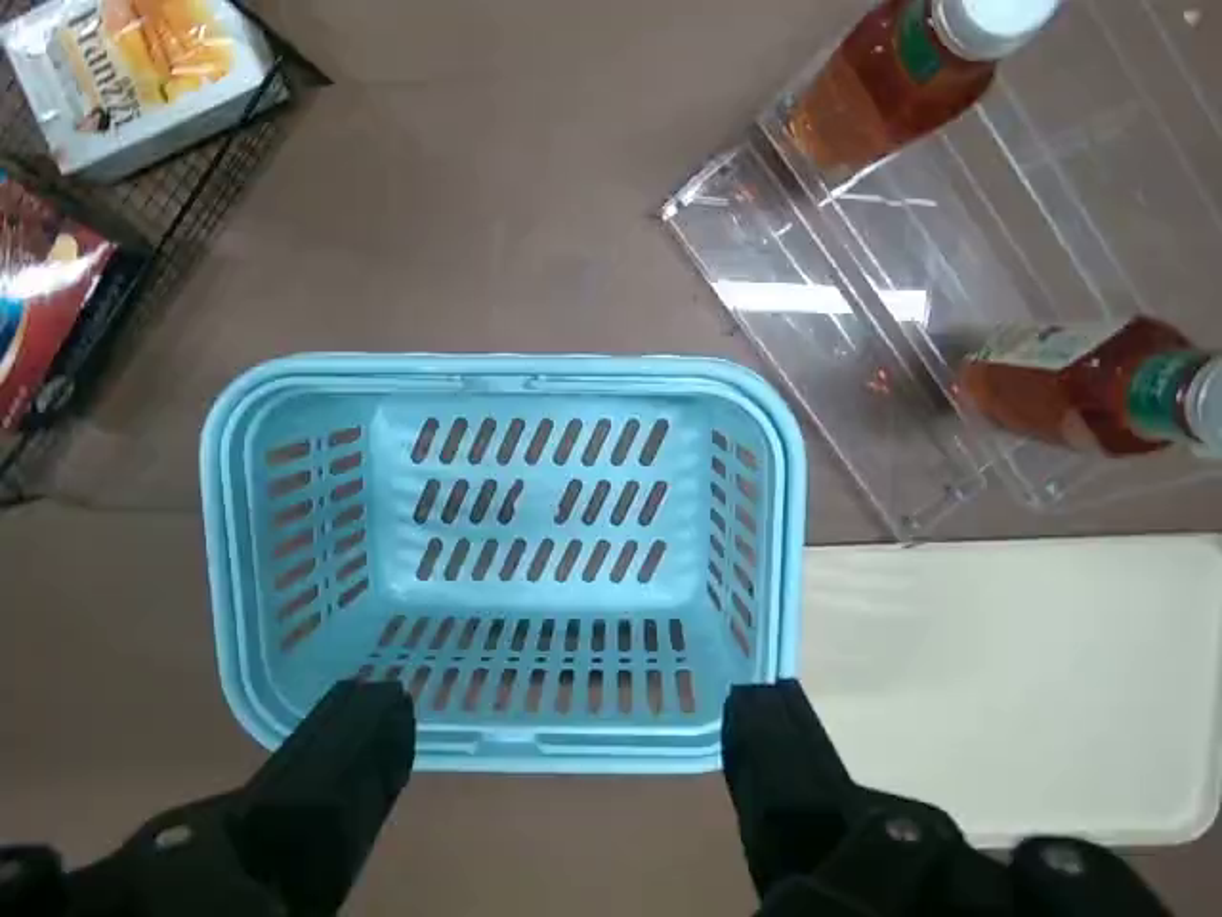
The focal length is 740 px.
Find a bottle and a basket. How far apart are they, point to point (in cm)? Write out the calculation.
Bottle: pixel (1121, 386), depth ≈ 33.9 cm
Basket: pixel (548, 543), depth ≈ 58.2 cm
Offset across the image ≈ 30.3 cm
Depth offset = 58.2 - 33.9 = 24.3 cm
Total distance = sqrt(offset across the image^2 + depth offset^2) = sqrt(30.3^2 + 24.3^2) = 38.8 cm
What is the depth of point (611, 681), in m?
0.480
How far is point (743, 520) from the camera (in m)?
0.459
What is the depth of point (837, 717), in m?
0.604
